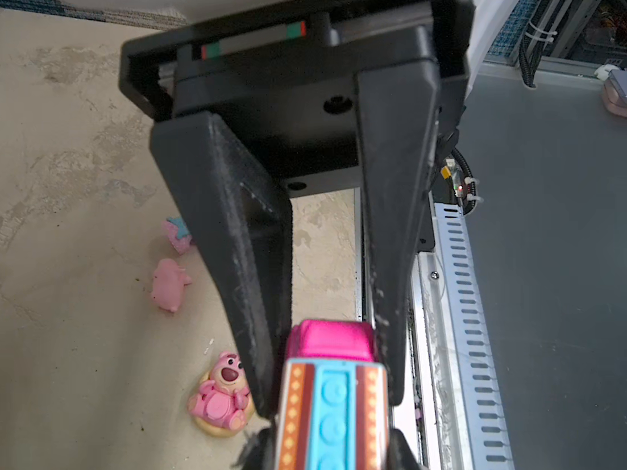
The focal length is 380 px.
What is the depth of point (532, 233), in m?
0.49
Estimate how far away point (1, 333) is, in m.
0.34
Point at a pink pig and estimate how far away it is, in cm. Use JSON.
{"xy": [168, 284], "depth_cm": 36.2}
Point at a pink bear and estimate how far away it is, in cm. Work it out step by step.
Location: (221, 396)
Edges: (201, 379), (253, 415)
Apparent size = sqrt((253 - 201)**2 + (415 - 379)**2) = 63 px
Real size ~ 5.1 cm
Distance from the camera = focal length * real size / apparent size = 380 * 5.1 / 63 = 30.8 cm
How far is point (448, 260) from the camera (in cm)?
45.3
